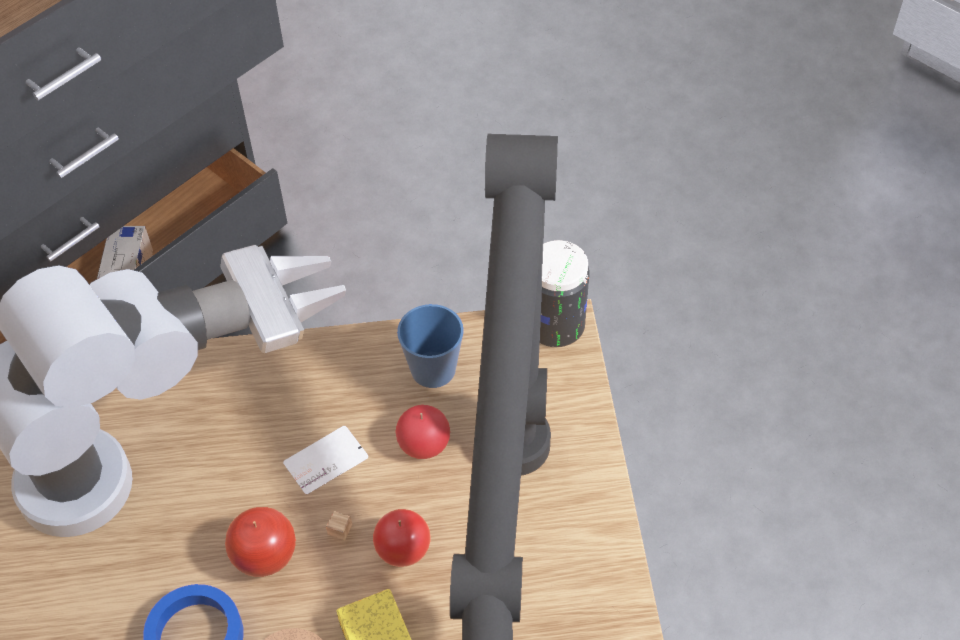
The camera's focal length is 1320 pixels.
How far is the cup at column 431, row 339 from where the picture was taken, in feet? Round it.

It's 5 ft away.

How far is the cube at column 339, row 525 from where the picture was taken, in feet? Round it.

It's 5 ft away.

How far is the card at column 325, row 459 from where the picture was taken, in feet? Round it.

It's 5 ft away.

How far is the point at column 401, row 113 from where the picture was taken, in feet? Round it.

It's 9 ft away.

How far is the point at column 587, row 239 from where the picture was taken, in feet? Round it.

It's 8 ft away.

